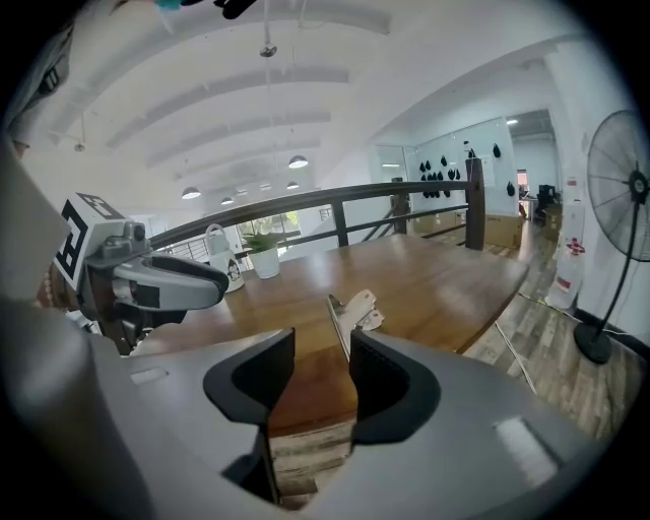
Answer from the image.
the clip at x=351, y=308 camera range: 24 centimeters.
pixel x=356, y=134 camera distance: 276 centimeters.
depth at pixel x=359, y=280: 37 centimeters.
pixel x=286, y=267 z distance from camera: 58 centimeters.
